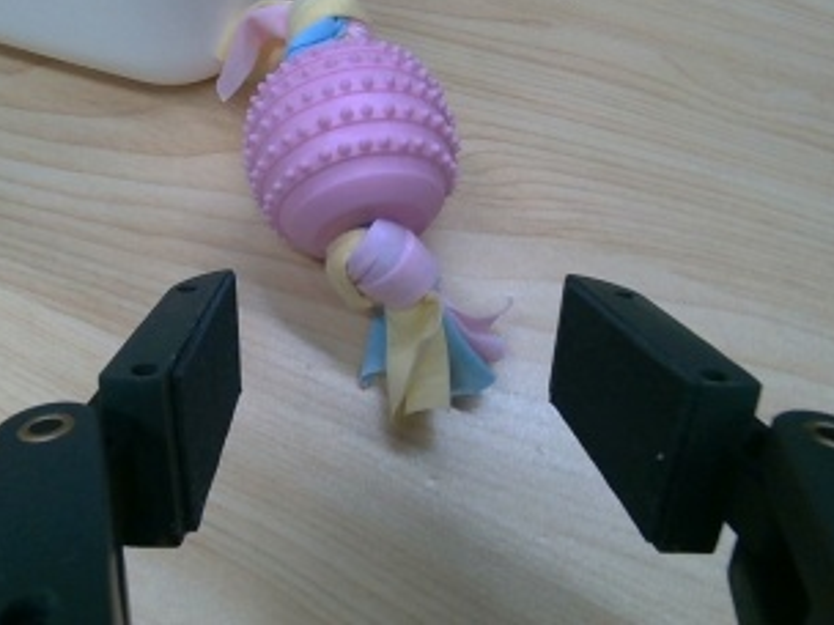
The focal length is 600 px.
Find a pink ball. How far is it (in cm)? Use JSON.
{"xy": [349, 138], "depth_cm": 13.4}
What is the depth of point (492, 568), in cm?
14.0
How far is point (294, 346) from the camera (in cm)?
16.7
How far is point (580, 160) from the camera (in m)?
0.20
